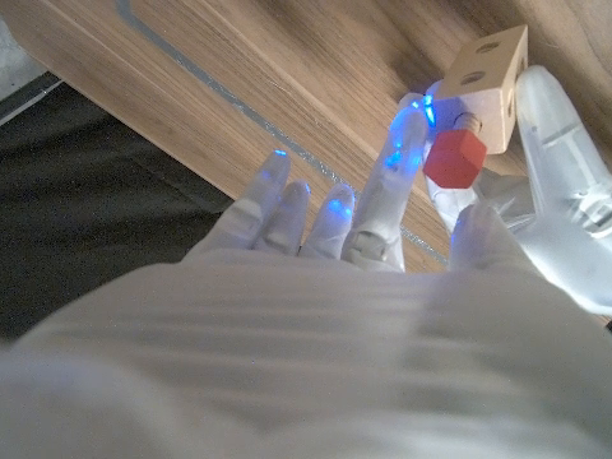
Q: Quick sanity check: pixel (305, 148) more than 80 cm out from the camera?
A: No.
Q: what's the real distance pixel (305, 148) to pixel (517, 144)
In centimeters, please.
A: 24.4 cm.
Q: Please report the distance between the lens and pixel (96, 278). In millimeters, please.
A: 497 mm.
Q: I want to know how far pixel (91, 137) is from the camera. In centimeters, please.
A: 54.7 cm.
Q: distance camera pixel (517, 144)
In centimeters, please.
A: 26.1 cm.
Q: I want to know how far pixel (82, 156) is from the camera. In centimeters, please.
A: 53.5 cm.
